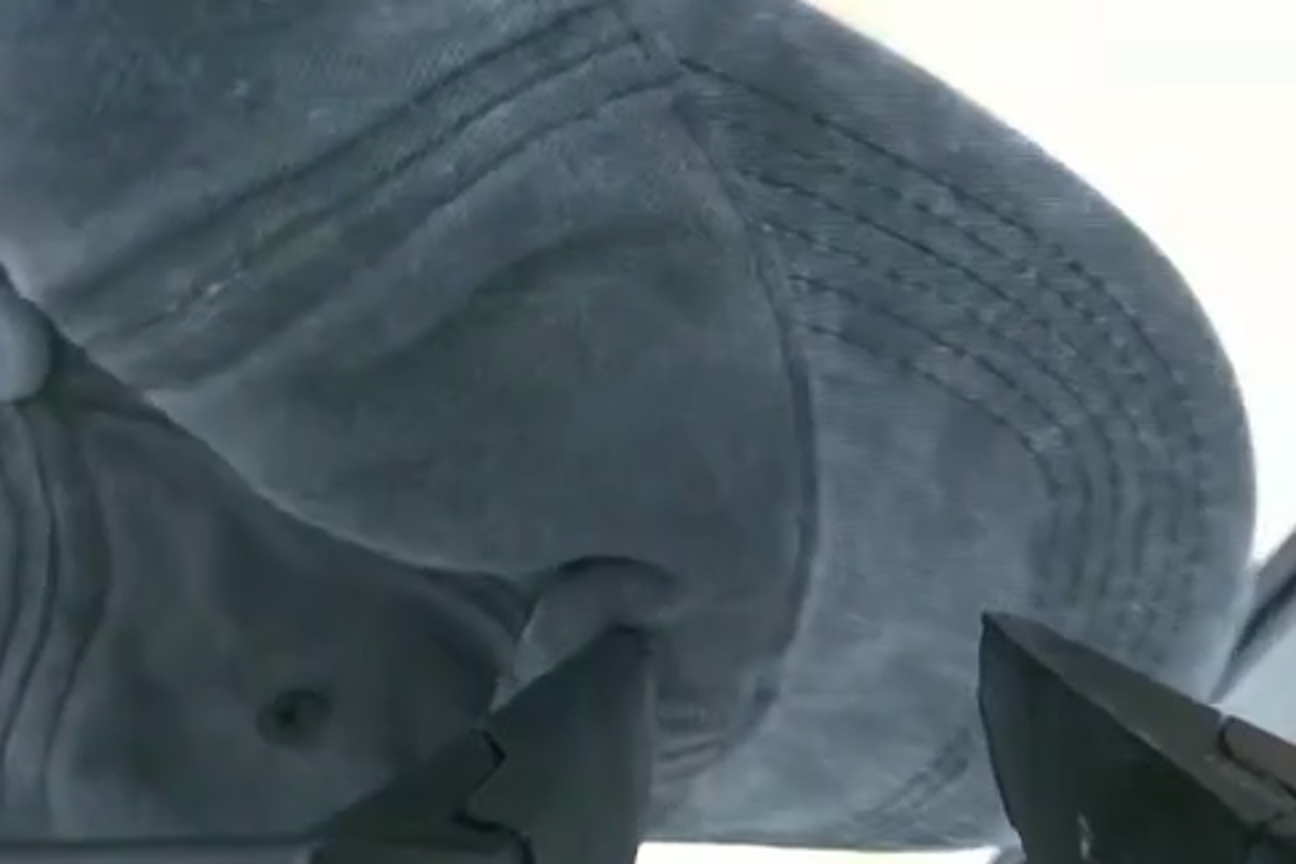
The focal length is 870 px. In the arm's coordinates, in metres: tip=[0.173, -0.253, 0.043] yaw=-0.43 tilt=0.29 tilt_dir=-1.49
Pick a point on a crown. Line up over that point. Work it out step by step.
Crown: at (585, 593)
Where the gripper would land: (785, 560)
Error right in the picture ≈ -0.028 m
Error up in the picture ≈ 0.005 m (measured in the arm's xy plane; from this camera angle, the point appears below the landing spot)
Picture right, in the arm's axes = (cos(yaw), sin(yaw)) = (cos(-0.43), sin(-0.43)) = (0.909, -0.417)
Picture up, in the arm's axes = (-sin(yaw), cos(yaw)) = (0.417, 0.909)
Move = error right · picture right + error up · picture up = -0.028 · (0.909, -0.417) + 0.005 · (0.417, 0.909) = (-0.023, 0.016) m
Target = tip + move = (0.173, -0.253) + (-0.023, 0.016) = (0.150, -0.237) m
Length of the move = √((-0.023)² + 0.016²) = 0.028 m
Already lined up (within 0.02 m)? 0.028 ≥ 0.02, so no
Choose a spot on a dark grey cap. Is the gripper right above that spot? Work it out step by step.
Dark grey cap: at (673, 350)
Where the gripper would land: (785, 560)
Error right in the picture ≈ -0.014 m
Error up in the picture ≈ 0.033 m
Picture right, in the arm's axes = (cos(yaw), sin(yaw)) = (cos(-0.43), sin(-0.43)) = (0.909, -0.417)
Picture up, in the arm's axes = (-sin(yaw), cos(yaw)) = (0.417, 0.909)
Move = error right · picture right + error up · picture up = -0.014 · (0.909, -0.417) + 0.033 · (0.417, 0.909) = (0.001, 0.036) m
Target = tip + move = (0.173, -0.253) + (0.001, 0.036) = (0.174, -0.217) m
Length of the move = √(0.001² + 0.036²) = 0.036 m
Lined up (within 0.02 m)? 0.036 ≥ 0.02, so no
